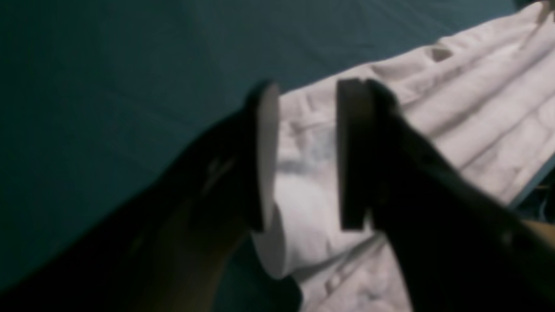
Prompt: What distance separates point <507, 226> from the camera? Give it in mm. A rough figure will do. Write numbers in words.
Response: fifty-eight millimetres

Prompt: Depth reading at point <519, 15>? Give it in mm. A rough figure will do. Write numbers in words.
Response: three hundred thirty-eight millimetres

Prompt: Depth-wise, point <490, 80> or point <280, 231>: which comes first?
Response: point <280, 231>

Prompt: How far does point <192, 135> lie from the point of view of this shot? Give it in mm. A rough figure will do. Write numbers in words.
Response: two hundred nine millimetres

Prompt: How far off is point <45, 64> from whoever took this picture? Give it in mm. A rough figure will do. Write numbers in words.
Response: one hundred eighty-one millimetres

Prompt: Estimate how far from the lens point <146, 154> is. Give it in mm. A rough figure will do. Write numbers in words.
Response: one hundred ninety-nine millimetres

